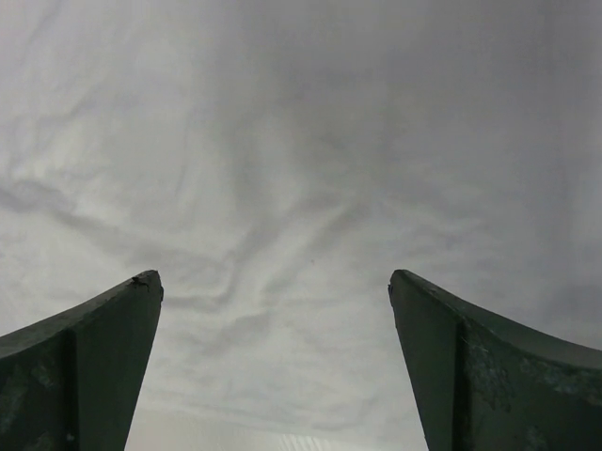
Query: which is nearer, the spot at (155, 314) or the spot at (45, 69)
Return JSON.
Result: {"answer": "spot at (155, 314)"}
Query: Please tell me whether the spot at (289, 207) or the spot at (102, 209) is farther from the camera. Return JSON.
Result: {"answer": "spot at (102, 209)"}
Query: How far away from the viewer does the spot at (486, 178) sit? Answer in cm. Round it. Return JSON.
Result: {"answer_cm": 17}
